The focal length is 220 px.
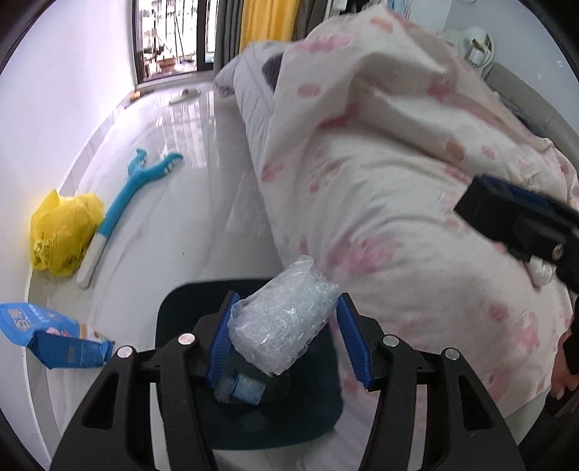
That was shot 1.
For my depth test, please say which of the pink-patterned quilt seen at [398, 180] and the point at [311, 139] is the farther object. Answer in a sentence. In this photo, of the pink-patterned quilt seen at [398, 180] and the point at [311, 139], the more distant one is the point at [311, 139].
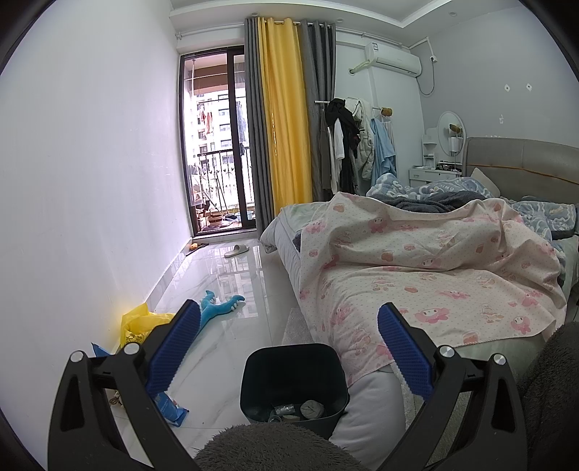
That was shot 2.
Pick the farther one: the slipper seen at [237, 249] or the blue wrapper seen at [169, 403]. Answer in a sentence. In this photo, of the slipper seen at [237, 249] and the blue wrapper seen at [169, 403], the more distant one is the slipper.
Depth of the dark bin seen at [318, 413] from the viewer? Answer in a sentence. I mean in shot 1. Measured from the camera, the dark bin seen at [318, 413] is 237 millimetres away.
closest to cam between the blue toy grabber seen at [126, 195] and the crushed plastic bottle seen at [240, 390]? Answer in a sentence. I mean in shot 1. Of the blue toy grabber seen at [126, 195] and the crushed plastic bottle seen at [240, 390], nearest the camera position is the crushed plastic bottle.
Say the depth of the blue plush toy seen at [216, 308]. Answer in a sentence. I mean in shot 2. Measured from the camera, the blue plush toy seen at [216, 308] is 1098 millimetres away.
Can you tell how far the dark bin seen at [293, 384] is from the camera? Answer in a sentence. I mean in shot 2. Along the camera's viewing axis, the dark bin seen at [293, 384] is 554 millimetres out.
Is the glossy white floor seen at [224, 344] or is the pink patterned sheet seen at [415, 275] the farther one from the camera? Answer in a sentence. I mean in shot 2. Checking the glossy white floor seen at [224, 344] against the pink patterned sheet seen at [415, 275], the farther from the camera turns out to be the glossy white floor.
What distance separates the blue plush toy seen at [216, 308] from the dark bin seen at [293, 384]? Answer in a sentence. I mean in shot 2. Measured point to point, the blue plush toy seen at [216, 308] and the dark bin seen at [293, 384] are 673 millimetres apart.
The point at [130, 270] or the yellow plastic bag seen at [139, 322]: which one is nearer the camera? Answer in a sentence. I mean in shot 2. Between the point at [130, 270] and the yellow plastic bag seen at [139, 322], the one more in the foreground is the yellow plastic bag seen at [139, 322].
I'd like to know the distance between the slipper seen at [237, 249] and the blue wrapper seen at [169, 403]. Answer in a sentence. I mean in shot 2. A string stretched from the slipper seen at [237, 249] to the blue wrapper seen at [169, 403] would measure 1560 millimetres.
